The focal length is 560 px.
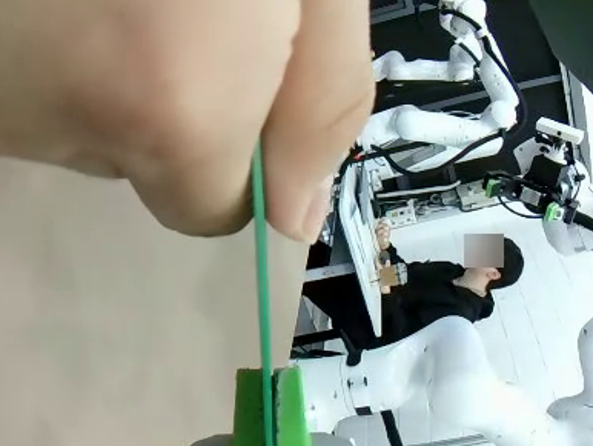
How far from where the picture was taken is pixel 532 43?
434.0 cm

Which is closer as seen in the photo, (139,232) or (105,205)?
(105,205)

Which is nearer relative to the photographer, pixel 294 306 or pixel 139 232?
pixel 139 232

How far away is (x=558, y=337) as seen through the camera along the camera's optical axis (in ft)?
10.694

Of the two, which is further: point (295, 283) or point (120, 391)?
point (295, 283)

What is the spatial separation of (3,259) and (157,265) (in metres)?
0.171

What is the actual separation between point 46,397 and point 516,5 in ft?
15.780

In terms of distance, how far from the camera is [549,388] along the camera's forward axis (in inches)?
115.25

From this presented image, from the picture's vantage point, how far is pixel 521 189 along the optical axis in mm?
824

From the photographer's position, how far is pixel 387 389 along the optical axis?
89.3cm

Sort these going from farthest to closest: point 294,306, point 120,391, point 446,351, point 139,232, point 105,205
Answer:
point 446,351
point 294,306
point 139,232
point 105,205
point 120,391

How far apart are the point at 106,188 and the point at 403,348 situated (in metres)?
0.668

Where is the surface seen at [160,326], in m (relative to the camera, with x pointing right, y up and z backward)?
(-0.106, -0.081, -0.421)

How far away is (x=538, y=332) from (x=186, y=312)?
3.424 metres

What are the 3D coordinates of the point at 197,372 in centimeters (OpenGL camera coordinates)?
(-8.4, -12.7, -45.7)

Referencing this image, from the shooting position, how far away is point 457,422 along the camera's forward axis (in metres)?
0.806

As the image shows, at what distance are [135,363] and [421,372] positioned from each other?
2.046 ft

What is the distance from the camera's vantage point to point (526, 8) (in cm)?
420.2

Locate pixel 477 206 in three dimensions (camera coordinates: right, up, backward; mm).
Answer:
(1611, 154, -4795)

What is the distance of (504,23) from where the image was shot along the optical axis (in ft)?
14.092

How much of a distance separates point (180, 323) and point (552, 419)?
774 millimetres

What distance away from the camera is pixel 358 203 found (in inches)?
90.38

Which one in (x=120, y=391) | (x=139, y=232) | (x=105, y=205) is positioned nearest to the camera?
(x=120, y=391)
